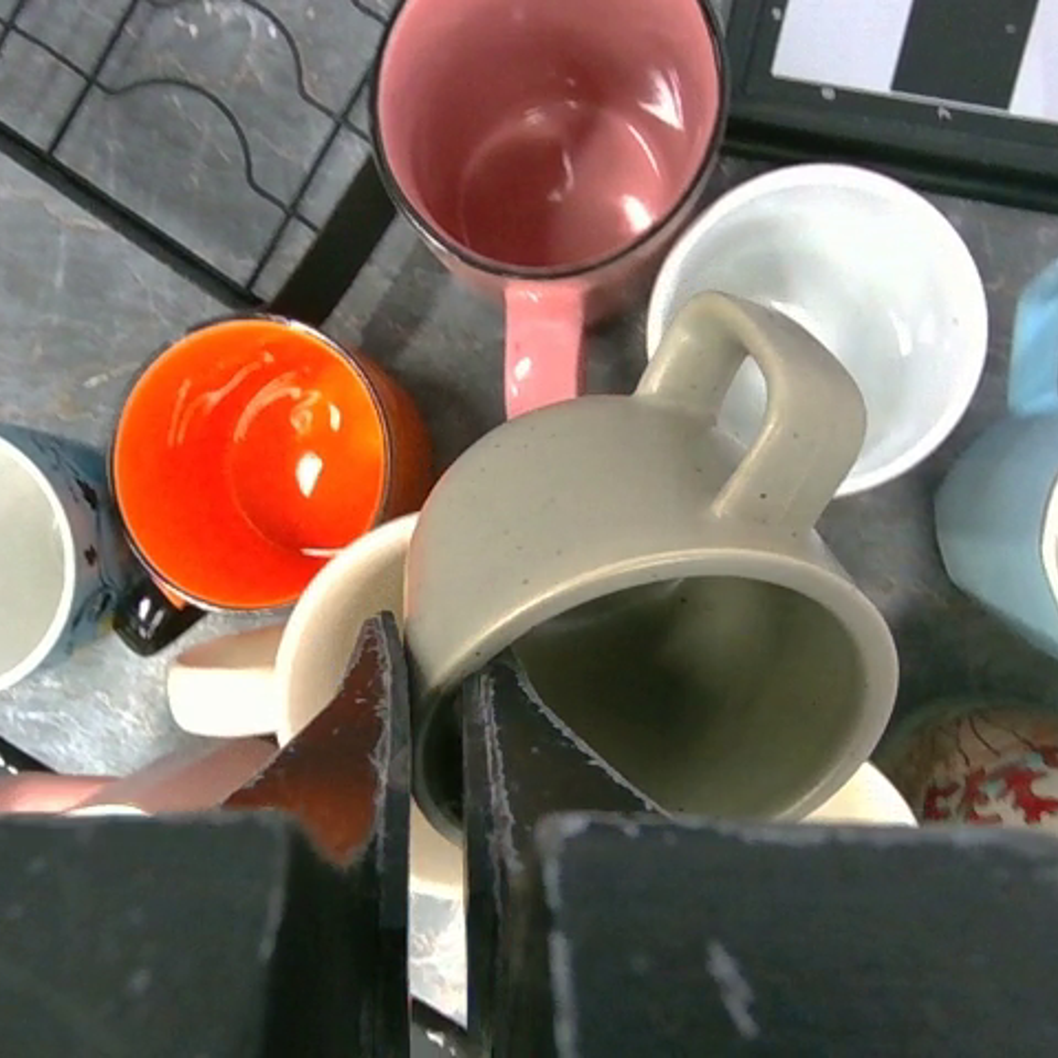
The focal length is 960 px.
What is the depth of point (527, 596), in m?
0.111
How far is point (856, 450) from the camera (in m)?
0.112
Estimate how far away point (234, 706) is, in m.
0.245
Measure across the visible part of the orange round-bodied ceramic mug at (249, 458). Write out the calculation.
Actual span ≈ 9.1 cm
Edge pixels: (134, 546), (373, 366)
Span in the image = √((373 − 134)² + (546 − 366)²) = 299 px
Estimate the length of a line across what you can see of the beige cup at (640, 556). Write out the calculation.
Actual span ≈ 5.6 cm
Edge pixels: (408, 556), (832, 556)
Span in the image = 832 − 408 = 424 px
